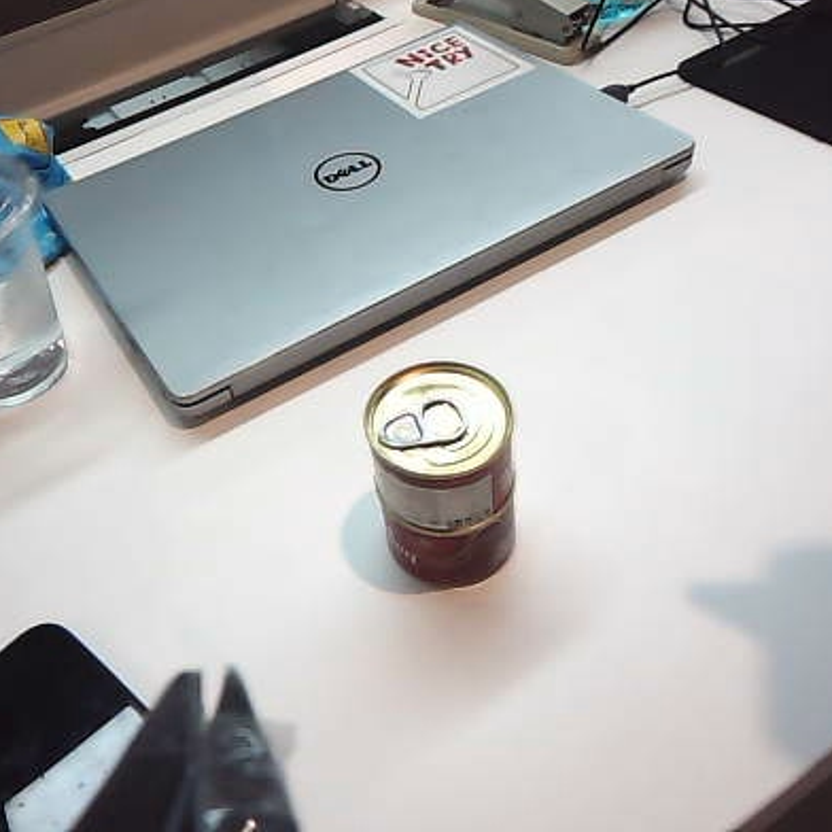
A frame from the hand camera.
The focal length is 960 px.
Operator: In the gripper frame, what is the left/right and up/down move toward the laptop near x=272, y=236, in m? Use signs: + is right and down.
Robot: (-0.01, 0.14)
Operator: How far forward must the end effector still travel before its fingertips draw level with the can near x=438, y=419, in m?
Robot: 0.23
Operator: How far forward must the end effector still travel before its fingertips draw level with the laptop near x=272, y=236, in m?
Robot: 0.43
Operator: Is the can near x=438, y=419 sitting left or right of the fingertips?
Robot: right
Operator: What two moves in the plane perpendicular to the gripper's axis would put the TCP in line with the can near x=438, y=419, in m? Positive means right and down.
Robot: (0.06, 0.12)
